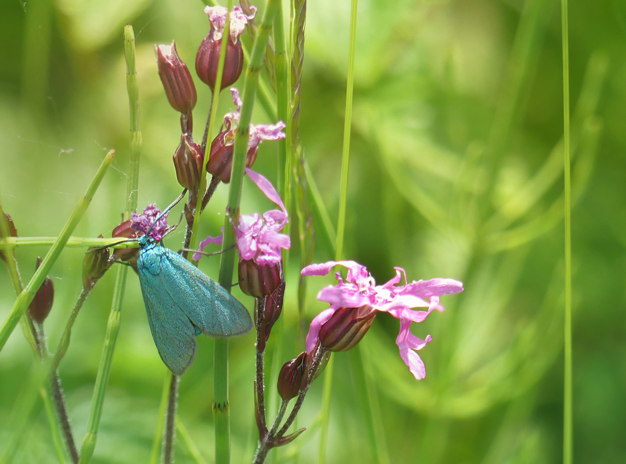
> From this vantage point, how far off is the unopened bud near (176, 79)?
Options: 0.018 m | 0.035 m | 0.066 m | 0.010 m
0.066 m
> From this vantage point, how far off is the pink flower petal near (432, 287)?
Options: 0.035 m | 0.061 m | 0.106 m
0.061 m
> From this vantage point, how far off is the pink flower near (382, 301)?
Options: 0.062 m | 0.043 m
0.062 m
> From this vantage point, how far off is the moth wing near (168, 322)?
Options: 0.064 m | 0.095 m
0.064 m
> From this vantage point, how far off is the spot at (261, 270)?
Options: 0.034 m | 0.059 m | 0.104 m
0.059 m
